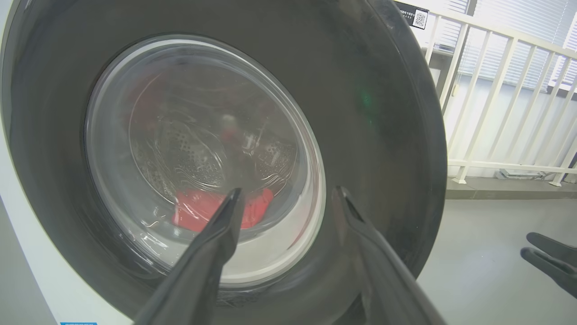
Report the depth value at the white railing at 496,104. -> approx. 134.6 cm
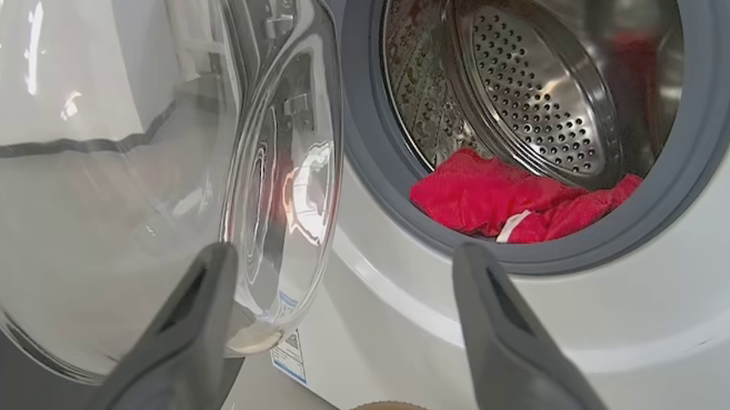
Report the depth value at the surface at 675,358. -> approx. 37.3 cm
